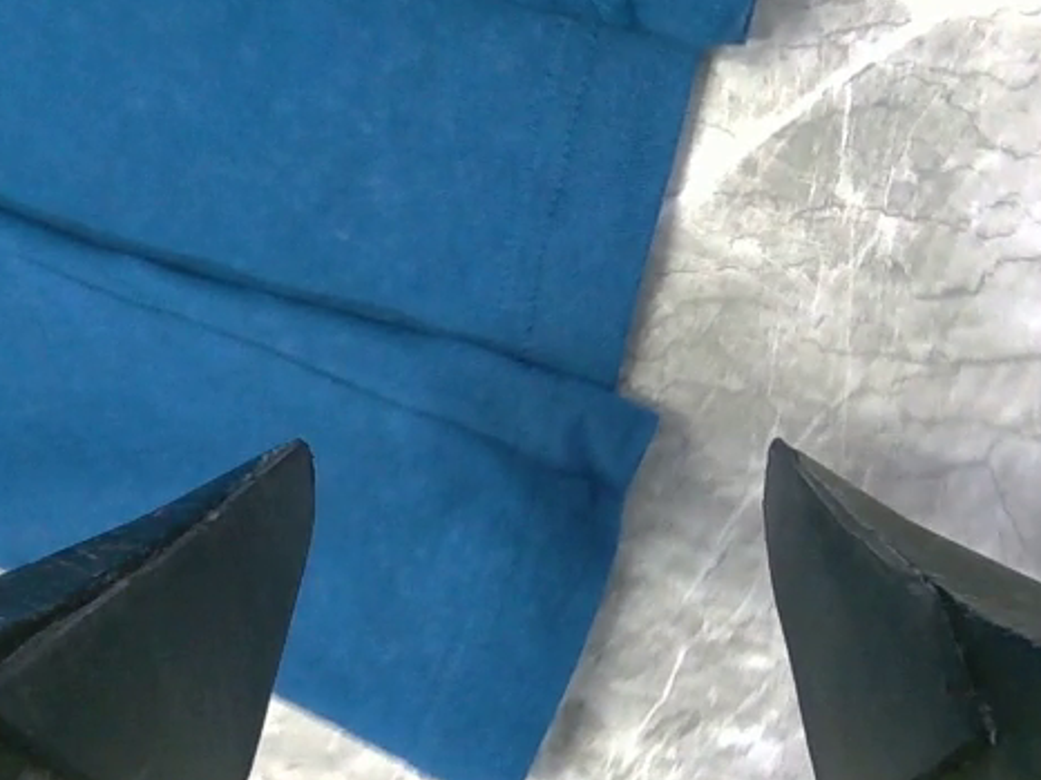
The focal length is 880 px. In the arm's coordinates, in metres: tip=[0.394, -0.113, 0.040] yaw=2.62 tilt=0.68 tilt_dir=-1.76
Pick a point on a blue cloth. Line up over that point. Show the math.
Blue cloth: at (197, 188)
Spot straight below the gripper: (572, 422)
Gap right in the image ≈ -0.080 m
Gap up in the image ≈ 0.045 m
Image right, in the arm's axes = (cos(yaw), sin(yaw)) = (cos(2.62), sin(2.62)) = (-0.867, 0.498)
Image up, in the arm's axes = (-sin(yaw), cos(yaw)) = (-0.498, -0.867)
Move = gap right × image right + gap up × image up = -0.080 × (-0.867, 0.498) + 0.045 × (-0.498, -0.867) = (0.047, -0.079) m
Goal = tip + move = (0.394, -0.113) + (0.047, -0.079) = (0.441, -0.192) m
Distance to move = √(0.047² + (-0.079)²) = 0.092 m
Lined up before moving (within 0.02 m)? 0.092 ≥ 0.02, so no
